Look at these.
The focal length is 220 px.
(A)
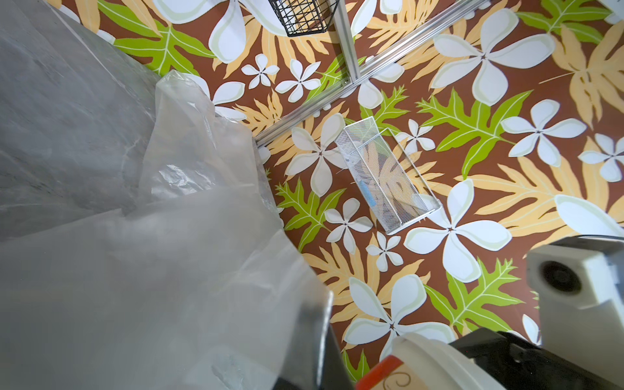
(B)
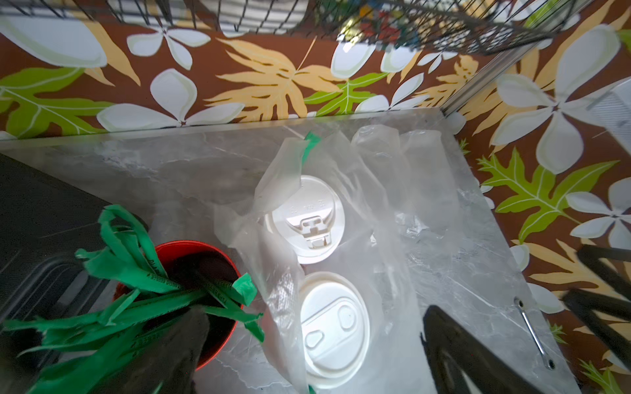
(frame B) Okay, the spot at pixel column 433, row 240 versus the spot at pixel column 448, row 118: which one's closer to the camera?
the spot at pixel column 433, row 240
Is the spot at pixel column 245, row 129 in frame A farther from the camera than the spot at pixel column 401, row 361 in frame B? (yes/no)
yes
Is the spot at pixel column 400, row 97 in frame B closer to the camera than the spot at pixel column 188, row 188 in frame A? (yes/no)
no
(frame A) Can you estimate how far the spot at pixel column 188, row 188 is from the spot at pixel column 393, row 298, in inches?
about 21.4in
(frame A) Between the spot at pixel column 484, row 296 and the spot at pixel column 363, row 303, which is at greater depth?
the spot at pixel column 363, row 303
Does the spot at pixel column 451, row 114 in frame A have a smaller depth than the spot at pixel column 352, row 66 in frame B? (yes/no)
no
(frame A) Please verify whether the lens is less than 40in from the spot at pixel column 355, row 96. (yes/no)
yes
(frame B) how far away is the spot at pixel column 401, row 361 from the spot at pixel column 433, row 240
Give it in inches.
about 9.3in
